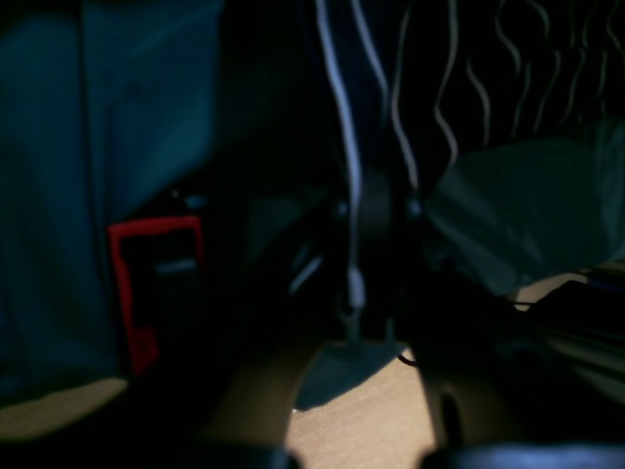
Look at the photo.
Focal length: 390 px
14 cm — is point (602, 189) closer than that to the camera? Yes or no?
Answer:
no
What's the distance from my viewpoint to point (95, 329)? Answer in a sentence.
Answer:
From the viewpoint of this photo, point (95, 329) is 13.3 cm away.
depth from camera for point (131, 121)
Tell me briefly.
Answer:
The depth at point (131, 121) is 13.6 cm.
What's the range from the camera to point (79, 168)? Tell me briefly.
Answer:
Point (79, 168) lies at roughly 12.8 cm from the camera.
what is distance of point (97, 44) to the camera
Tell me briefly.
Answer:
Along the camera's viewing axis, point (97, 44) is 13.1 cm out.
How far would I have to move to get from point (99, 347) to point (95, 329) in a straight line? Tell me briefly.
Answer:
Point (99, 347) and point (95, 329) sit about 0.6 cm from each other.
